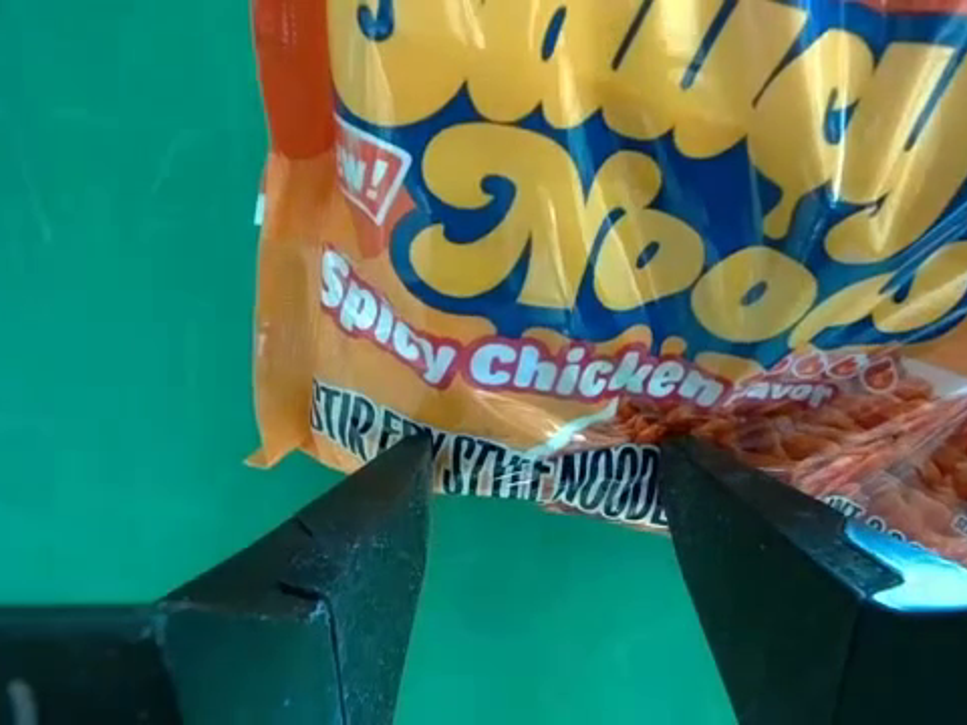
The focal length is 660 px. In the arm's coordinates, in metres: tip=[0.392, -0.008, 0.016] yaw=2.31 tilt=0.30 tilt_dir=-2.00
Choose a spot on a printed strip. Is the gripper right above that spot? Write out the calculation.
Printed strip: at (534, 421)
Going straight down, the gripper lands at: (562, 475)
Offset right in the picture ≈ -0.004 m
Offset up in the picture ≈ 0.012 m
Picture right, in the arm's axes = (cos(yaw), sin(yaw)) = (cos(2.31), sin(2.31)) = (-0.674, 0.739)
Picture up, in the arm's axes = (-sin(yaw), cos(yaw)) = (-0.739, -0.674)
Move = offset right × picture right + offset up × picture up = -0.004 × (-0.674, 0.739) + 0.012 × (-0.739, -0.674) = (-0.006, -0.011) m
Target = tip + move = (0.392, -0.008) + (-0.006, -0.011) = (0.386, -0.019) m
Distance to move = √((-0.006)² + (-0.011)²) = 0.013 m
Lined up (within 0.02 m)? 0.013 < 0.02, so yes
